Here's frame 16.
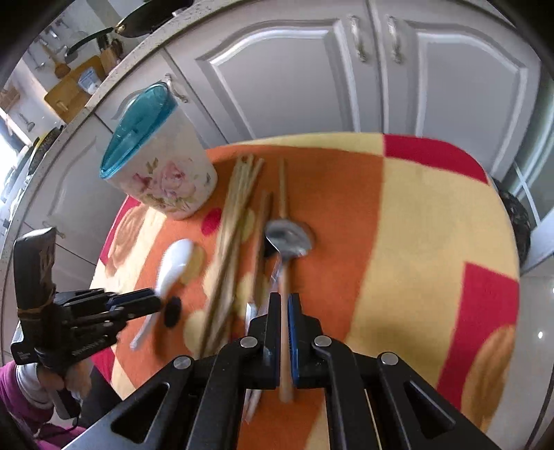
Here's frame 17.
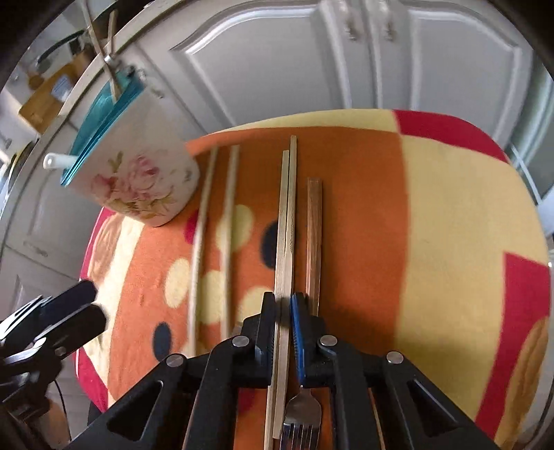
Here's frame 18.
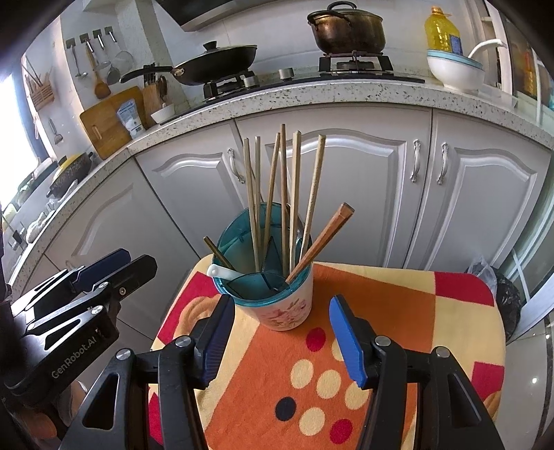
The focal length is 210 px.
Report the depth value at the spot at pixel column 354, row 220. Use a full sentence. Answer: Measured from the camera, the spot at pixel column 354, row 220 is 57.1 centimetres away.
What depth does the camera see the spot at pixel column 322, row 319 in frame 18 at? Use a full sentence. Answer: From the look of it, the spot at pixel column 322, row 319 in frame 18 is 29.4 centimetres from the camera.
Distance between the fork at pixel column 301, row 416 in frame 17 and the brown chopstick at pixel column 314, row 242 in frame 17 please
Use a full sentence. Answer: Between the fork at pixel column 301, row 416 in frame 17 and the brown chopstick at pixel column 314, row 242 in frame 17, the distance is 10.8 centimetres.
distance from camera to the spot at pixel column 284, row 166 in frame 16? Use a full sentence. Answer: The depth of the spot at pixel column 284, row 166 in frame 16 is 22.9 centimetres.
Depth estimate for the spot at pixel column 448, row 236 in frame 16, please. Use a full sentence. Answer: The depth of the spot at pixel column 448, row 236 in frame 16 is 13.9 centimetres.
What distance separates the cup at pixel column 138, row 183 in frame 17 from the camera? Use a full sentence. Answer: From where the picture was taken, the cup at pixel column 138, row 183 in frame 17 is about 14.1 centimetres away.
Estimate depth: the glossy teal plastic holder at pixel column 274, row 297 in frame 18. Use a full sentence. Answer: The glossy teal plastic holder at pixel column 274, row 297 in frame 18 appears at a camera distance of 20.6 centimetres.
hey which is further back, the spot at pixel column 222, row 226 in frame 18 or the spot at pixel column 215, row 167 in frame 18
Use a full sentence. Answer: Between the spot at pixel column 215, row 167 in frame 18 and the spot at pixel column 222, row 226 in frame 18, the one that lies farther from the camera is the spot at pixel column 222, row 226 in frame 18.
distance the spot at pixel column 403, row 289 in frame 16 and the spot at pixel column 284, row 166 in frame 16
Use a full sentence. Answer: Between the spot at pixel column 403, row 289 in frame 16 and the spot at pixel column 284, row 166 in frame 16, the distance is 17.5 centimetres.
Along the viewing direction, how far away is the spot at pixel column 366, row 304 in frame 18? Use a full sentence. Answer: The distance from the camera to the spot at pixel column 366, row 304 in frame 18 comes out to 29.0 centimetres.
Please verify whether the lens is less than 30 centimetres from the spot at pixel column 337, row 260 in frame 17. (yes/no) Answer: Yes
